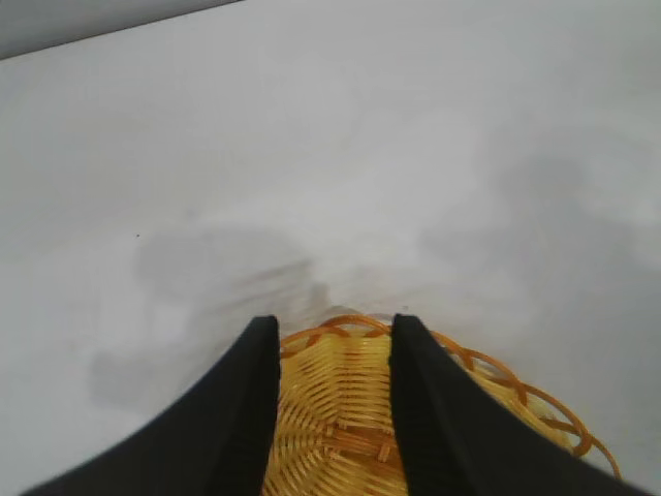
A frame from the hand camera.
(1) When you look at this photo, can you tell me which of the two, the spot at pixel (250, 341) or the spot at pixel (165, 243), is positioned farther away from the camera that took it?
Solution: the spot at pixel (165, 243)
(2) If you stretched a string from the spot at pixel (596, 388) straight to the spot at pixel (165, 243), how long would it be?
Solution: 24.3 centimetres
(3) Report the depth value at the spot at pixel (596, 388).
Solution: 28.2 centimetres
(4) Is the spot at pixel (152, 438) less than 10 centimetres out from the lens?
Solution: yes
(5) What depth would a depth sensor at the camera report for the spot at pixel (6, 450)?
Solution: 27.7 centimetres
